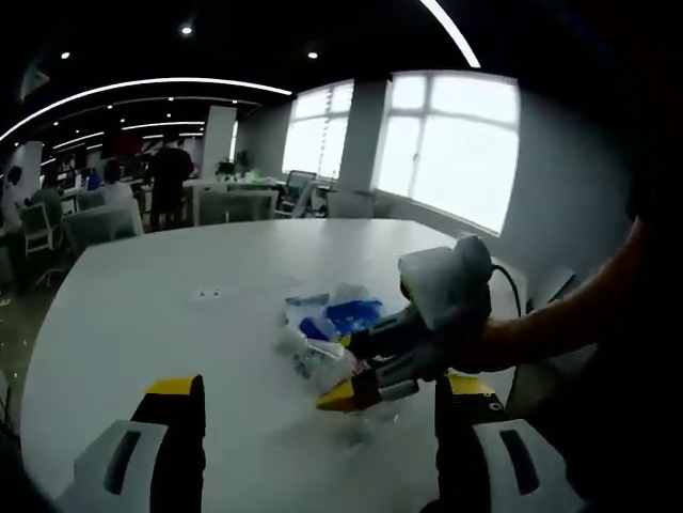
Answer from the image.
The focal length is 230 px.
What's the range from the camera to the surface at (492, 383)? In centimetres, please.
Roughly 30.3 cm
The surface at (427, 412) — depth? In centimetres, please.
Roughly 26.4 cm
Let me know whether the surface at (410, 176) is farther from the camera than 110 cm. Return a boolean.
True
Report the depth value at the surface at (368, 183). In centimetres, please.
Roughly 273.1 cm
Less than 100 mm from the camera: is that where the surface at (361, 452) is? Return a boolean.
False
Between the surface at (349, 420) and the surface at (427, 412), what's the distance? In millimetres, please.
Roughly 118 mm
